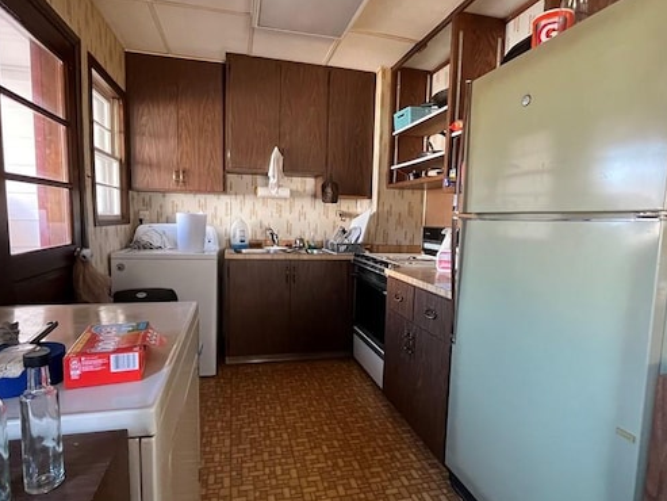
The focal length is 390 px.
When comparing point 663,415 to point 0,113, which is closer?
point 663,415

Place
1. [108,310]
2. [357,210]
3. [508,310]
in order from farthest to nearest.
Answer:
[357,210] > [508,310] > [108,310]

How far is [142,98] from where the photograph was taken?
3.05 meters

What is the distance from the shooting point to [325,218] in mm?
3651

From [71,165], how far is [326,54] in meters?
1.92

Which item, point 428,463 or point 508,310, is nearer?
point 508,310

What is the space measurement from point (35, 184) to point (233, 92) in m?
1.71

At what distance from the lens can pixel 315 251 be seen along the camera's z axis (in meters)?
3.23

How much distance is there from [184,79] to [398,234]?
2.14m

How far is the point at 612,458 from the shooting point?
39.3 inches

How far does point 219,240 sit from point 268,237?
1.37 ft

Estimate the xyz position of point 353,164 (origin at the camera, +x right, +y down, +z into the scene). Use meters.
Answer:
(0.17, -0.74, 3.41)

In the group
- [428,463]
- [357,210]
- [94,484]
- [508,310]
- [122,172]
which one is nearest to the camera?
[94,484]

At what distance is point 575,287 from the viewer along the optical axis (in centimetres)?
110

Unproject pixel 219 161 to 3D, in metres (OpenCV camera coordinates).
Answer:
(-0.93, -0.72, 3.22)

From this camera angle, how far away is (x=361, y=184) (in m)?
3.44

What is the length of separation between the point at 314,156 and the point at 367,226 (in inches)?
29.0

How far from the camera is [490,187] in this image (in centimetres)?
147

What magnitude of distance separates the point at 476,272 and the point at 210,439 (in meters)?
1.57

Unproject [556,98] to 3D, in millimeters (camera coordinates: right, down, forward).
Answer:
(663, -452, 1180)

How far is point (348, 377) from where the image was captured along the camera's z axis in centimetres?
287

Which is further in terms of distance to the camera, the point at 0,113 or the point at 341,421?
the point at 341,421

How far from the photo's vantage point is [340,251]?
126 inches
